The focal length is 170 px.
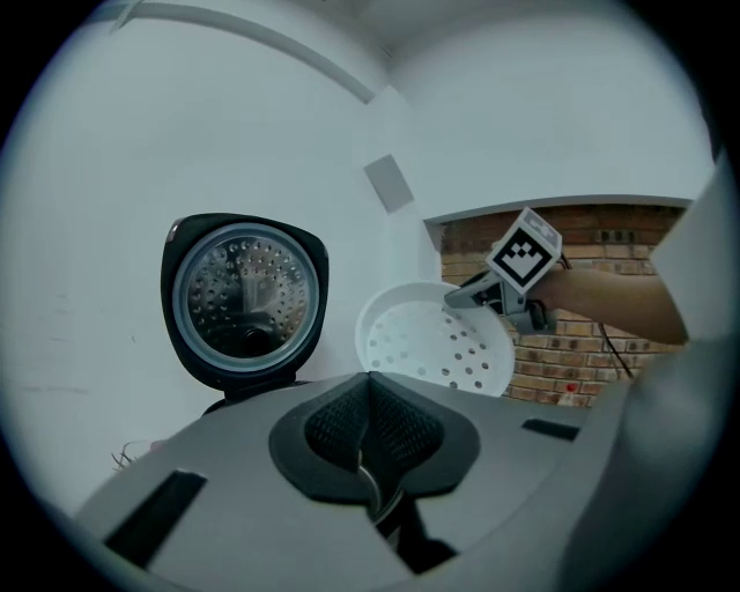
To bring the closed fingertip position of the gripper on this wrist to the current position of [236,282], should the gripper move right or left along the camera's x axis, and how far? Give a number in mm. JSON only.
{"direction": "left", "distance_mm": 198}

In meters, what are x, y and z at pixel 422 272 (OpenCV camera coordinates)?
(0.227, -0.079, 0.695)

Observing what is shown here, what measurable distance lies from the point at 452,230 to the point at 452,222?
1.59 inches

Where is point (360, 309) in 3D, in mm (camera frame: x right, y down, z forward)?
(-27, 66, 645)

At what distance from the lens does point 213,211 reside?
0.302 m

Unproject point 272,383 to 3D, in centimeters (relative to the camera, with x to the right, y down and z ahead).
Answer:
(-16.2, 15.7, 25.6)

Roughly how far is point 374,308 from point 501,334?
20.1 centimetres

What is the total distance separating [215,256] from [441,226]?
2.834ft

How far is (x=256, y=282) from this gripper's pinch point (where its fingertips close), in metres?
0.231

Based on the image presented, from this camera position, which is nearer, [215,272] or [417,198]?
[215,272]

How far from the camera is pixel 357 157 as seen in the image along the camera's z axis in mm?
624

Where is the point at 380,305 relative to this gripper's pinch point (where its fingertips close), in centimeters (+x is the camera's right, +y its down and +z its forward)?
(1.4, -3.0, 16.8)

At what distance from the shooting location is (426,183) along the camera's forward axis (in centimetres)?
65.5

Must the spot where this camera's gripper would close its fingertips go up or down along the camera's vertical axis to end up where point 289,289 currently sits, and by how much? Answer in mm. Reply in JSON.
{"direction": "up", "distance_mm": 57}

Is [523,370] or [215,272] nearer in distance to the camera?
[215,272]

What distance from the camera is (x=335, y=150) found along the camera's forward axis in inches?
21.44

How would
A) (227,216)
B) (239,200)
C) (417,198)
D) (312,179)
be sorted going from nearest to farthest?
(227,216), (239,200), (312,179), (417,198)

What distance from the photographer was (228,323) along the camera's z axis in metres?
0.214

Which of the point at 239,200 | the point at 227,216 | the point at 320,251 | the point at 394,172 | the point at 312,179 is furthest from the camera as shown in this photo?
the point at 394,172

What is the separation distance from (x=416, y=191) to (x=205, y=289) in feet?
2.544

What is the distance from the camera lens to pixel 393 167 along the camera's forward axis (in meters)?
0.586

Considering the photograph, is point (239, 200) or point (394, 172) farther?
point (394, 172)

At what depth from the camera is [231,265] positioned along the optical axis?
209 mm

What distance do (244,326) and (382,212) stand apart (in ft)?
2.264

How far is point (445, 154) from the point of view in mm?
581

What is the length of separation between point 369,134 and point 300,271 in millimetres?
779

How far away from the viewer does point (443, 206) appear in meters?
0.624
